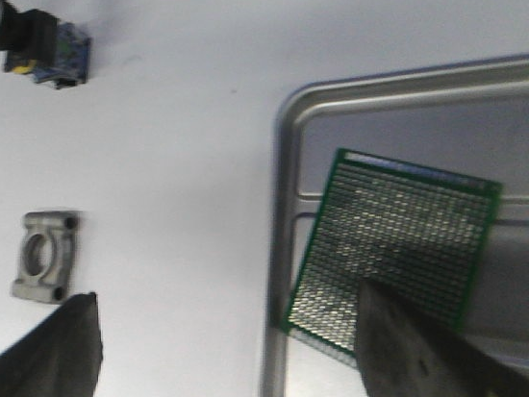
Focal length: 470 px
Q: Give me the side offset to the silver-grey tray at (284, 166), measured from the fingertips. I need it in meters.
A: 0.025 meters to the right
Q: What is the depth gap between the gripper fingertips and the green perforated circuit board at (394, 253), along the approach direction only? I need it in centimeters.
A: 6.1 centimeters
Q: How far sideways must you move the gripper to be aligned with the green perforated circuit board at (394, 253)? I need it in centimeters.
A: 6.2 centimeters to the right
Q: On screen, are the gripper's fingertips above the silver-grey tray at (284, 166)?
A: no
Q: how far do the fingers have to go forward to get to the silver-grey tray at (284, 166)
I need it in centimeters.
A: 10.0 centimeters
